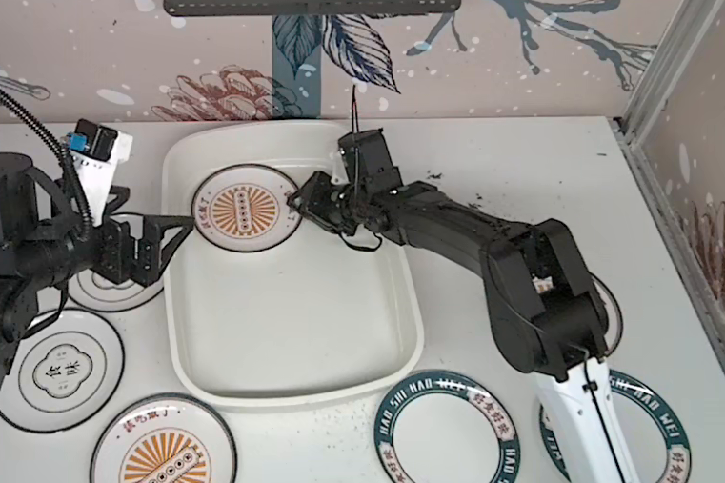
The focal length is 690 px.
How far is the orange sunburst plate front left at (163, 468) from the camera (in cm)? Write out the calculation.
Real size ≈ 18.2 cm
Endpoints: (90, 468), (236, 468)
Apparent size = 236 - 90 = 146 px
Distance = focal length * real size / apparent size = 690 * 18.2 / 146 = 86.0 cm
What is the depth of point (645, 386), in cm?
90.9
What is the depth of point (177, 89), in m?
1.223
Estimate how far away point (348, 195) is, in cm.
95.9
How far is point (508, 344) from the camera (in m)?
0.665
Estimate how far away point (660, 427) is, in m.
0.881
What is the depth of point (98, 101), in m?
1.235
